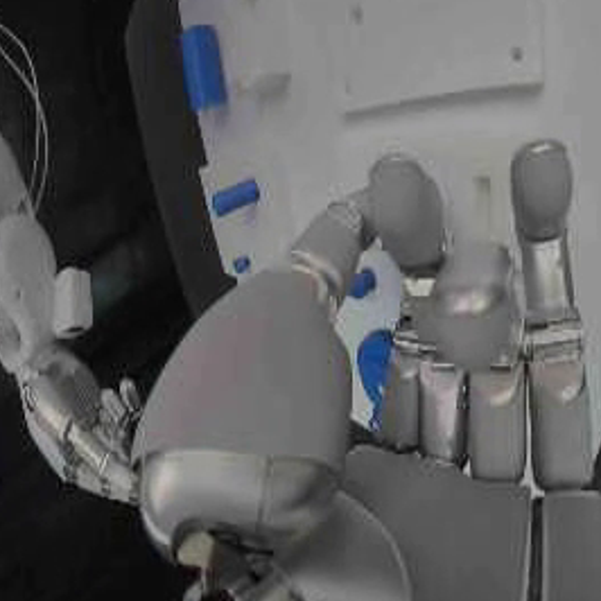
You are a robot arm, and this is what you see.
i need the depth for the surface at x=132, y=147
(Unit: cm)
Maybe 56.7 cm.

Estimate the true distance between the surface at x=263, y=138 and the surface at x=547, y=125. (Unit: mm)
About 190 mm, straight-line.

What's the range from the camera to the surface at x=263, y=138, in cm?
Around 22.0 cm.

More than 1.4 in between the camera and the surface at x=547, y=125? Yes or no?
Yes.

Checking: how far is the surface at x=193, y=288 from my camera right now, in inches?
Somewhere near 22.8 in.

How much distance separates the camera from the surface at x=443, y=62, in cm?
10.0 cm from the camera.

